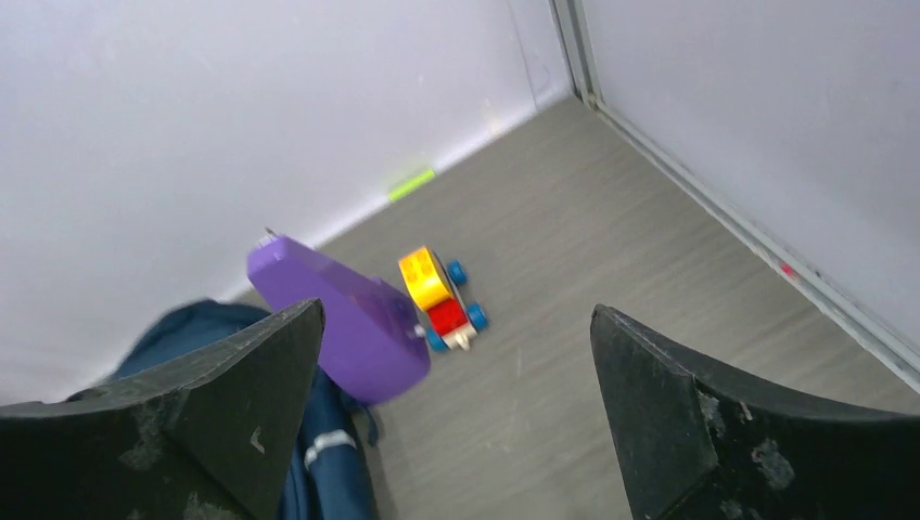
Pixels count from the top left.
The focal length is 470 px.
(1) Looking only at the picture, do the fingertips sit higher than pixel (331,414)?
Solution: Yes
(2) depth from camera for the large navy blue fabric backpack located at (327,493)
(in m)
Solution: 0.371 m
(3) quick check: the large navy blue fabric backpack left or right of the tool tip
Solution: Left
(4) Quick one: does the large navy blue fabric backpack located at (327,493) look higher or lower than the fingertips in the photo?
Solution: Lower
